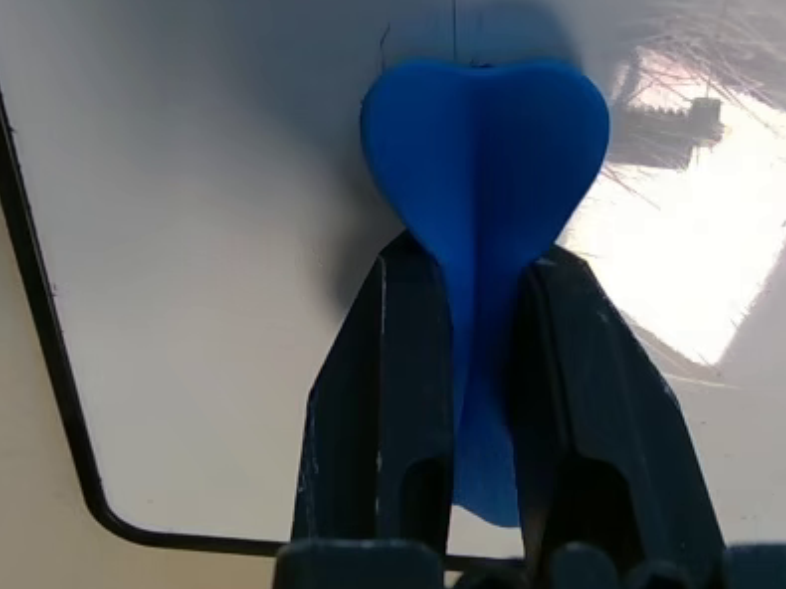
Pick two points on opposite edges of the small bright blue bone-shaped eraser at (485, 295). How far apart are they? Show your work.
Physical size ≈ 6.8 cm
Endpoints: (485, 68), (485, 520)
Apparent size = 520 - 68 = 452 px
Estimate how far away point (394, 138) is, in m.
0.106
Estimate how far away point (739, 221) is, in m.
0.135
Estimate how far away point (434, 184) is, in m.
0.107
